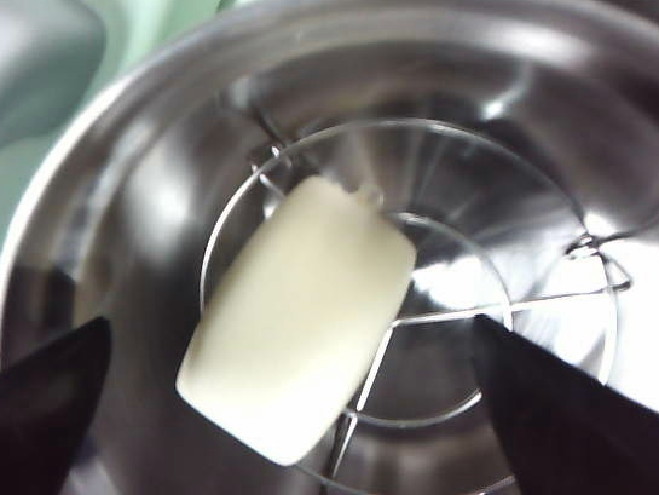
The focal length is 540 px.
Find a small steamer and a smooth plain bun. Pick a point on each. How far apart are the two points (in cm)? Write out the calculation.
Small steamer: pixel (402, 16), depth: about 10.1 cm
Smooth plain bun: pixel (298, 314), depth: about 11.2 cm
Offset in the image plane: about 6.0 cm
Depth offset = 11.2 - 10.1 = 1.1 cm
Straight-line distance = sqrt(offset in the image plane^2 + depth offset^2) = sqrt(6.0^2 + 1.1^2) = 6.1 cm
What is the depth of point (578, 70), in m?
0.102
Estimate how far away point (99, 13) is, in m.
0.153
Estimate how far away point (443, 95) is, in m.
0.125
